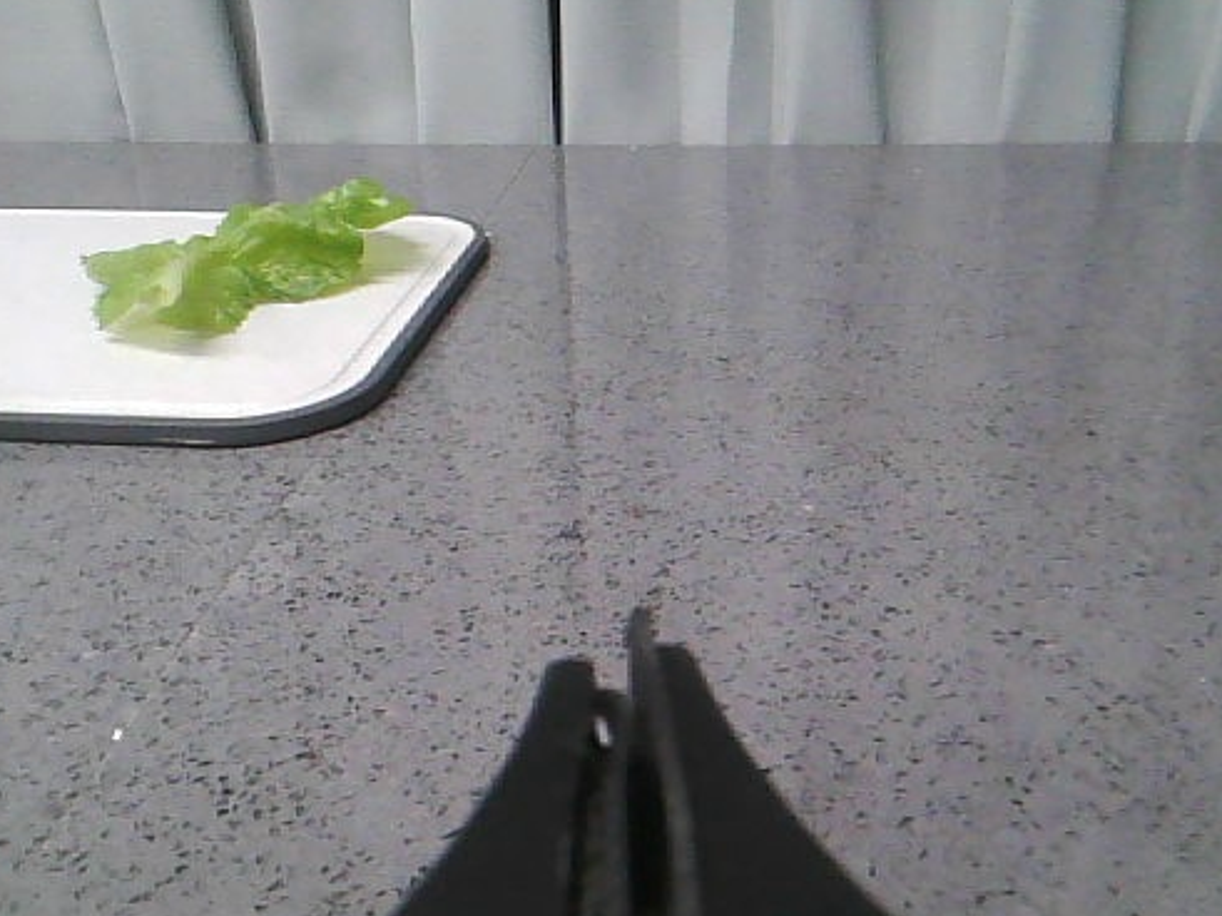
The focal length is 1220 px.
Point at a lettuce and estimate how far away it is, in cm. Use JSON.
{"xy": [237, 257], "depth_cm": 50.2}
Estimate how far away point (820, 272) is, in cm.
53.1
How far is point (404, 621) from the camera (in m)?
0.296
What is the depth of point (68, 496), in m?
0.359
